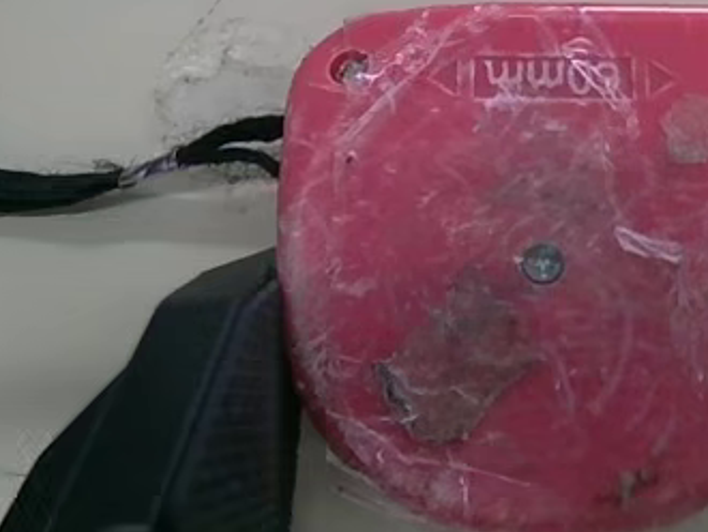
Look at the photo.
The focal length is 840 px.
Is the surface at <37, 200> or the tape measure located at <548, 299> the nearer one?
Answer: the tape measure located at <548, 299>
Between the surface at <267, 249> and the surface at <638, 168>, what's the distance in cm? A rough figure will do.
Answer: about 4 cm
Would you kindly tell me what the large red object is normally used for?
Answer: It looks like something normally used for measuring lengths.
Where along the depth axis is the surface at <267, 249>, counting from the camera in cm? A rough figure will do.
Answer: about 10 cm
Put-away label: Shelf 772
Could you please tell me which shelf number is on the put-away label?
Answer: The label says shelf 772.
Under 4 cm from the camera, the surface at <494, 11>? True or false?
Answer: false
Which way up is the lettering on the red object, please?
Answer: Upside down.
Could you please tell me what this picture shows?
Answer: A scuffed red plastic case that looks like a tape measure, with a black cord at its left side, lies on a pale surface beside a dark gripper finger.
